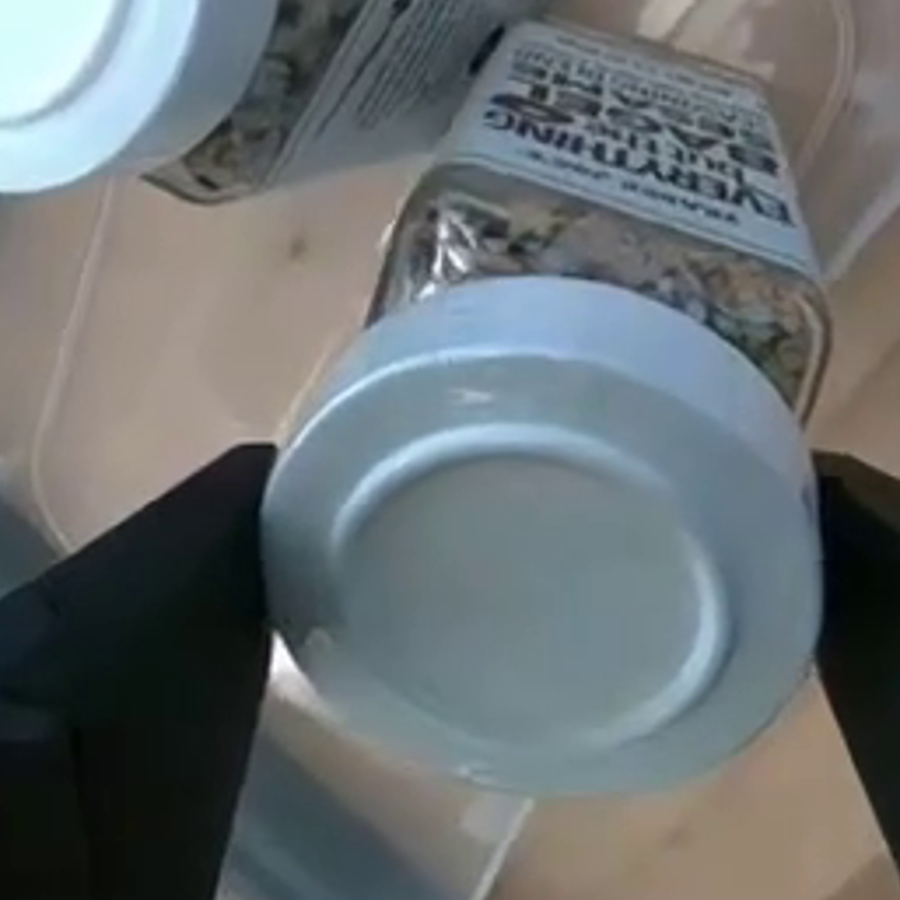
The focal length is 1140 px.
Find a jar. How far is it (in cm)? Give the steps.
Pixel: (548, 579)
Edge pixels: (346, 354), (815, 484)
Size in pixels = sqrt((815 - 346)^2 + (484 - 354)^2) = 487 px
Real size: about 3.6 cm
Distance from the camera = focal length * real size / size in pixels = 1140 * 3.6 / 487 = 8.4 cm
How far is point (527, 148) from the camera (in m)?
0.111
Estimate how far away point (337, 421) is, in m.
0.083
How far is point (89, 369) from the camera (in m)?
0.235
